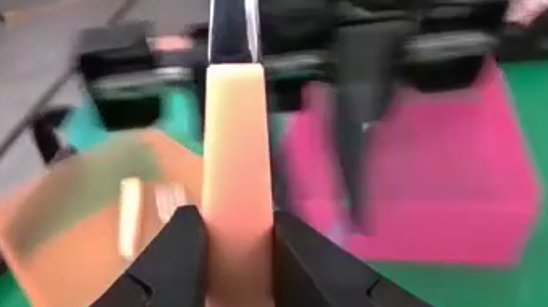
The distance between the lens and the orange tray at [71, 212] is 51.2 centimetres.
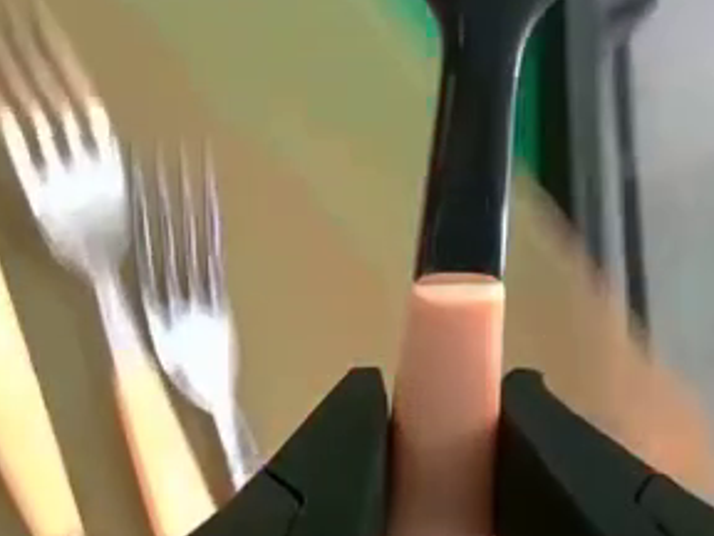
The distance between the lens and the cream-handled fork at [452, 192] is 9.8 centimetres.
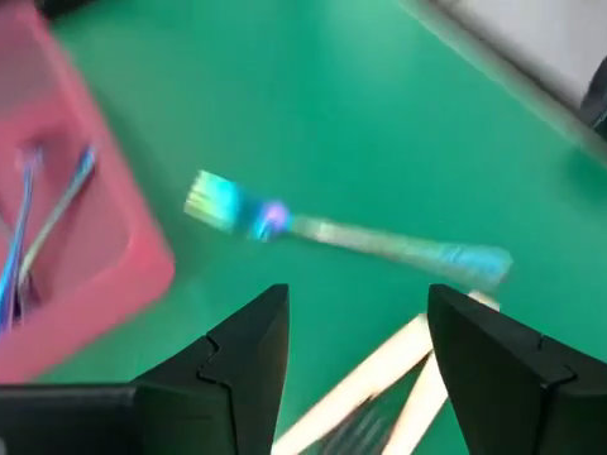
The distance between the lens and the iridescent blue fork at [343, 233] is 26.7 centimetres.
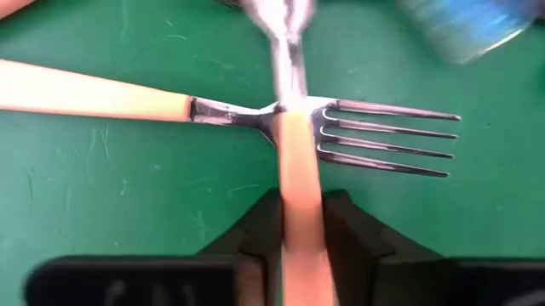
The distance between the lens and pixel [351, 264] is 7.5 centimetres.
